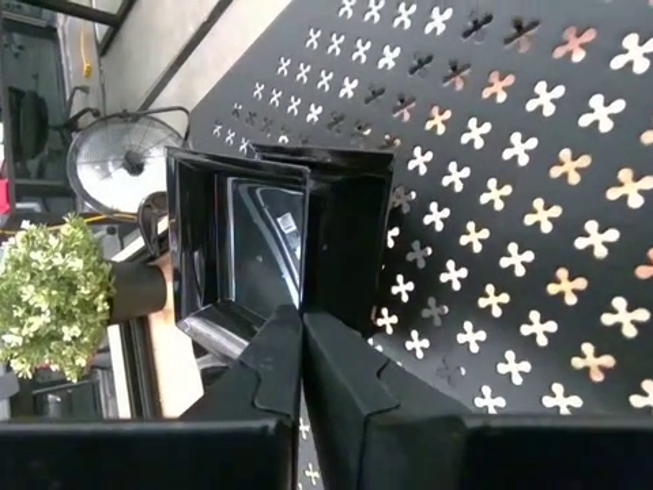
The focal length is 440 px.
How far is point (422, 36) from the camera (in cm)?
11.6
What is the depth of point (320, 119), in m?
0.147
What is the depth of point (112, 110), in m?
3.119
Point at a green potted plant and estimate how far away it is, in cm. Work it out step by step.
Position in the image: (53, 293)
Endpoints: (7, 239), (97, 346)
Span in the image = √((97 - 7)² + (346 - 239)²) = 140 px
Actual span ≈ 16.4 cm
Distance = focal length · actual span / span in the image = 440 · 16.4 / 140 = 51.5 cm
